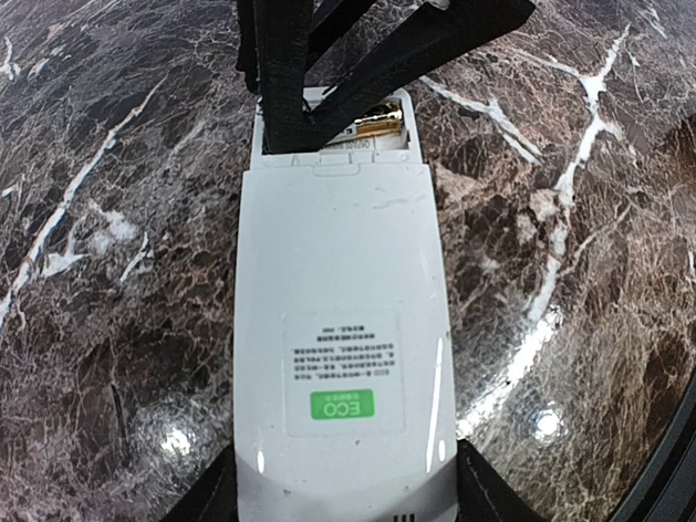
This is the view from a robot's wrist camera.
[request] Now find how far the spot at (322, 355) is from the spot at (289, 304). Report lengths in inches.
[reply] roughly 0.6 in
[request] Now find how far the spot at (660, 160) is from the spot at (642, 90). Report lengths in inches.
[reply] roughly 1.9 in
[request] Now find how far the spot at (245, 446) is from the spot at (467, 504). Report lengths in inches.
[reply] roughly 2.2 in
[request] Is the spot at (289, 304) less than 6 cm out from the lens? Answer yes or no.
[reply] no
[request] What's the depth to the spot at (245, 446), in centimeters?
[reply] roughly 8.1 cm
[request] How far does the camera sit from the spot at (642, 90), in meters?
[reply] roughly 0.148 m
